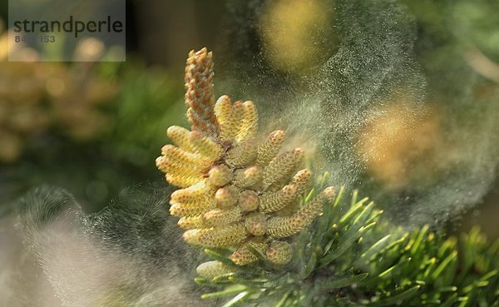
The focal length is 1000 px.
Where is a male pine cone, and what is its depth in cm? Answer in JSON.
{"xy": [234, 175], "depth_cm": 26.4}
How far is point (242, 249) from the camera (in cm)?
25.9
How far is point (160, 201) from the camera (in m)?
0.329
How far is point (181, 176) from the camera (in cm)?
26.3
